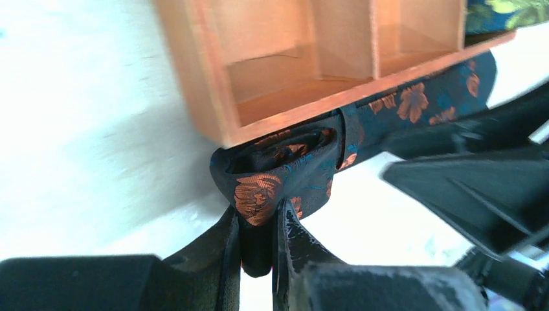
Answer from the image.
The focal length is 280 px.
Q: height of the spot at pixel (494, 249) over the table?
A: Its height is 10.2 cm.
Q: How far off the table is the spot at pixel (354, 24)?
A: It's 3.6 cm up.
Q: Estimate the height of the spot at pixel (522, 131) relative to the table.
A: It's 8.7 cm up.
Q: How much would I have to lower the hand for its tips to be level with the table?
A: The tips are 3.1 cm up.
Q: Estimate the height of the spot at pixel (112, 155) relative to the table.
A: It's 0.0 cm up.
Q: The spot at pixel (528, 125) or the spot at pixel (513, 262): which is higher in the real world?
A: The spot at pixel (528, 125) is higher.
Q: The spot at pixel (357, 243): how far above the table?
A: Its height is 0.0 cm.
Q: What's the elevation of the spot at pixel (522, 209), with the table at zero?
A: Its height is 10.6 cm.
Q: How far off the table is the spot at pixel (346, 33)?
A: It's 3.0 cm up.
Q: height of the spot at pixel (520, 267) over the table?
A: Its height is 6.1 cm.
